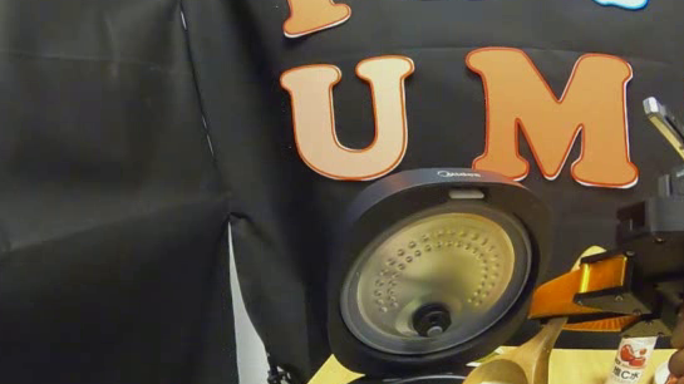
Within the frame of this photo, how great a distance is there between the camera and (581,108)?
0.711 metres

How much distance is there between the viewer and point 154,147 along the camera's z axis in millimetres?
856

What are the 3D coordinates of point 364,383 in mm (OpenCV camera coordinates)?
(34, 247, 413)

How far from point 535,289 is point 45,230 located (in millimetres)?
742

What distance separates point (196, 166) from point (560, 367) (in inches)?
39.90

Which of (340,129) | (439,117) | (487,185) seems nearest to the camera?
(487,185)

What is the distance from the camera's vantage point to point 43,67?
0.579 meters

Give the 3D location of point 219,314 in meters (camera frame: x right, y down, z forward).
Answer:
(-0.333, 0.382, 1.013)

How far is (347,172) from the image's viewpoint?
3.134ft

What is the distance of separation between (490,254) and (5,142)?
2.428ft

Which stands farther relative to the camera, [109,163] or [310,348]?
[310,348]

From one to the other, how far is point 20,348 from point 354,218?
61.0 centimetres

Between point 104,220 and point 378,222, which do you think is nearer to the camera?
point 378,222

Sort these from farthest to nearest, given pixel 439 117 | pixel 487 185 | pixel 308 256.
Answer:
1. pixel 308 256
2. pixel 439 117
3. pixel 487 185

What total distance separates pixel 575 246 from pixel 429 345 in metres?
0.522

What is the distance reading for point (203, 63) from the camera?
3.393 feet

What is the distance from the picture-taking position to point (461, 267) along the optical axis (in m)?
0.398

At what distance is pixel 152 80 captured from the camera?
2.886 feet

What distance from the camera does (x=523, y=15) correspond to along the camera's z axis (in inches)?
28.92

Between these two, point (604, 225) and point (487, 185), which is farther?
point (604, 225)

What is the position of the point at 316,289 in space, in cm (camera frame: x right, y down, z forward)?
(-6.7, 31.2, 110.3)

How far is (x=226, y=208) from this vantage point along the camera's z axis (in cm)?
105.9

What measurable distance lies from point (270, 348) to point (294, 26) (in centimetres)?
103.3
